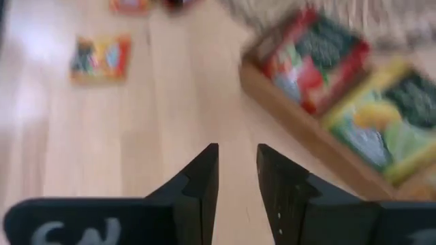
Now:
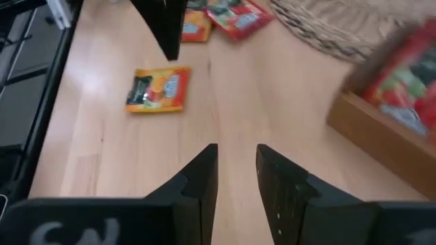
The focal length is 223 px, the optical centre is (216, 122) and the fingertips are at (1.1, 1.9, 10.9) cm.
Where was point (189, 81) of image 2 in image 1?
[130, 51]
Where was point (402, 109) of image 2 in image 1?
[289, 81]
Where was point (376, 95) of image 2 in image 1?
[270, 67]
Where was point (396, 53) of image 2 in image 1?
[284, 33]
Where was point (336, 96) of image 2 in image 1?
[239, 68]
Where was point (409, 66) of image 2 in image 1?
[293, 44]
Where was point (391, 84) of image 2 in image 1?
[281, 59]
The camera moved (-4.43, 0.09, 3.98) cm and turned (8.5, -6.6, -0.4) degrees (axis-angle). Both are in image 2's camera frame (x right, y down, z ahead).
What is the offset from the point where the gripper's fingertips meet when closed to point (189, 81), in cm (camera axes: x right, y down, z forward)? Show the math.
Match in image 1: (130, 51)
Lens distortion: small
Without the rotation = (130, 51) rotated by (-8.5, 6.6, 0.4) degrees = (161, 87)
Disparity in x = 161 - 189 = -28 px
Pixels from centre = 161 - 216 = -55 px
Depth = (focal length · move right - pixels from centre · move ahead) / disparity = (223 · (-4.43) - (-55) · 3.98) / (-28) = (-987.89 - (-218.9)) / (-28) = -768.99 / (-28) = 27.5 cm
Right of the camera = (x - centre x) · depth / focal length = (189 - 216) · 27.5 / 223 = -3.3 cm
Down from the camera = (y - centre y) · depth / focal length = (81 - 122) · 27.5 / 223 = -5.1 cm
From the fingertips = (right, down, depth) - fingertips = (-3.3, -5.1, 27.5) - (1.1, 1.9, 10.9) = (-4.4, -7.0, 16.6) cm
Between the fingers? no
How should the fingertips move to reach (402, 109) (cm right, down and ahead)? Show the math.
Match in image 1: (289, 81)
Lens distortion: small
Without the rotation = (289, 81) rotated by (-8.5, 6.6, 0.4) degrees = (317, 114)
Disparity in x = 317 - 402 = -85 px
Pixels from centre = 317 - 216 = 101 px
Depth = (focal length · move right - pixels from centre · move ahead) / disparity = (223 · (-4.43) - 101 · 3.98) / (-85) = (-987.89 - 401.98) / (-85) = -1389.87 / (-85) = 16.4 cm
Right of the camera ≈ 13.9 cm
Down from the camera ≈ -0.9 cm
From the fingertips = (right, down, depth) - fingertips = (13.9, -0.9, 16.4) - (1.1, 1.9, 10.9) = (12.8, -2.8, 5.5) cm
Between the fingers? no
